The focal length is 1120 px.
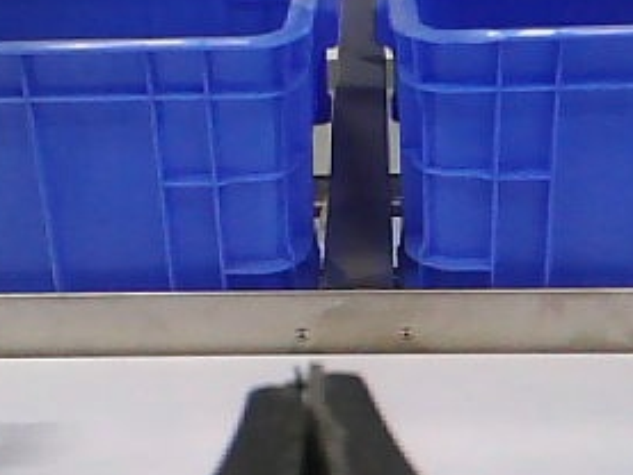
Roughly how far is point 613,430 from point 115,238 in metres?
0.27

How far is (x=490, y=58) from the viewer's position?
1.771 ft

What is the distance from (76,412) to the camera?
1.855 ft

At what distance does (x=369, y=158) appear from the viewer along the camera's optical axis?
29.29 inches

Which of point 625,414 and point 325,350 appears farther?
point 325,350

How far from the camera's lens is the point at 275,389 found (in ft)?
0.37

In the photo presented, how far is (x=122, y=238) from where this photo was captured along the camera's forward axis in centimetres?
60.5

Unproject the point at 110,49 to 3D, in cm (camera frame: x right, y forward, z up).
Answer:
(-10.1, 54.6, 9.3)

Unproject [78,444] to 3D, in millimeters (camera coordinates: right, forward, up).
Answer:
(-112, 538, -97)

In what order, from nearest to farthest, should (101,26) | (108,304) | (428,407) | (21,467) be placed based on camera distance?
(21,467)
(428,407)
(108,304)
(101,26)

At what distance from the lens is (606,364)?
0.59 meters

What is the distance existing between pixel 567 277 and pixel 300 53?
7.36 inches

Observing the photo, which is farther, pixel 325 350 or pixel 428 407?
pixel 325 350

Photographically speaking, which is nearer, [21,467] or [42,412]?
[21,467]

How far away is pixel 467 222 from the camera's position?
1.940 feet

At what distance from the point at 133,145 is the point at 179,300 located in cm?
9.0

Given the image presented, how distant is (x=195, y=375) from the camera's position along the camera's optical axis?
59.7 centimetres

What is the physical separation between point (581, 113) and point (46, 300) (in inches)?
11.77

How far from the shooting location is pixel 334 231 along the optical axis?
2.156 ft

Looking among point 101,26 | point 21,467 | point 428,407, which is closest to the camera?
point 21,467

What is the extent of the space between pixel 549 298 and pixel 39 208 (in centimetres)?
27.3

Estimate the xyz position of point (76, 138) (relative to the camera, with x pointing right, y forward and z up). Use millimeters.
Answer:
(-124, 575, 51)

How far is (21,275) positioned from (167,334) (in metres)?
0.09
